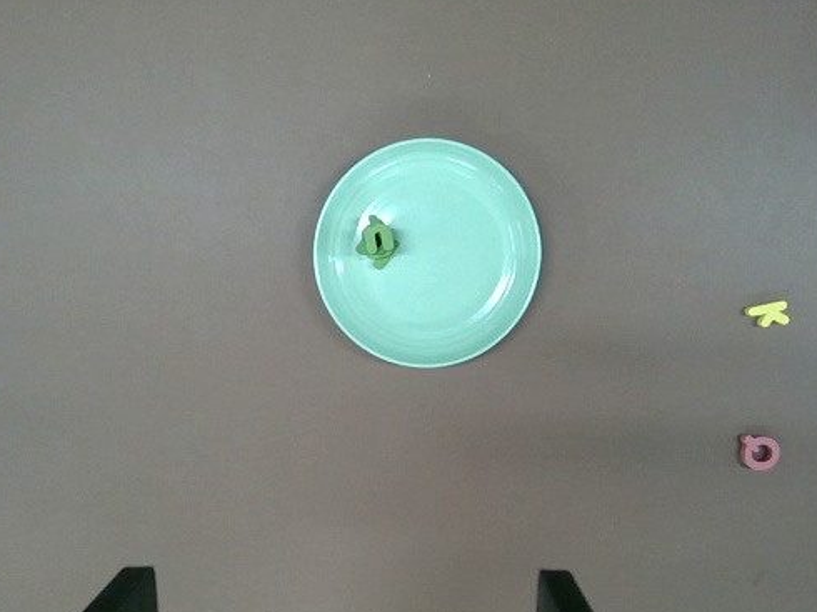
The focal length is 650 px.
Judging by the image, how wide do you think the green plate is? I need it in cm. Number only.
Answer:
20.2
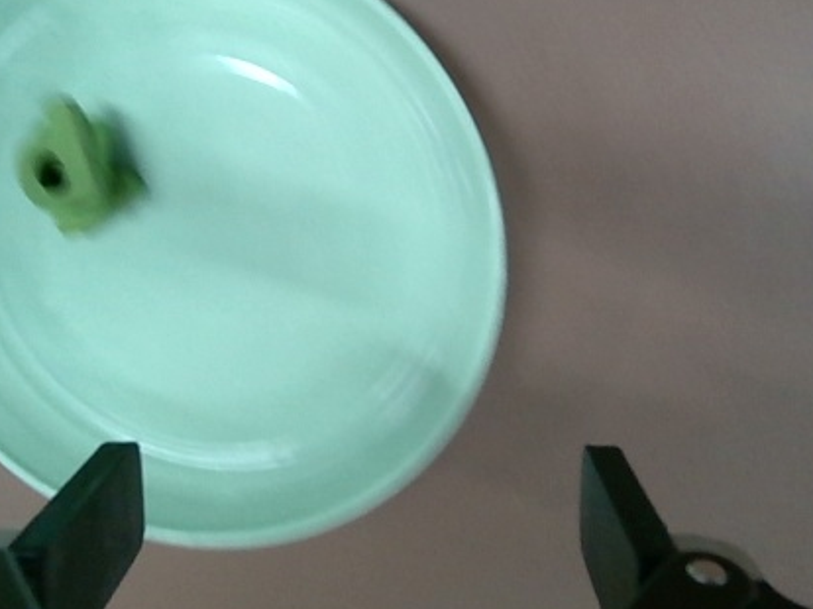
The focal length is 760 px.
Judging by the image, how wide do you think the green letter is? I need it in cm. Number only.
Answer:
3.6
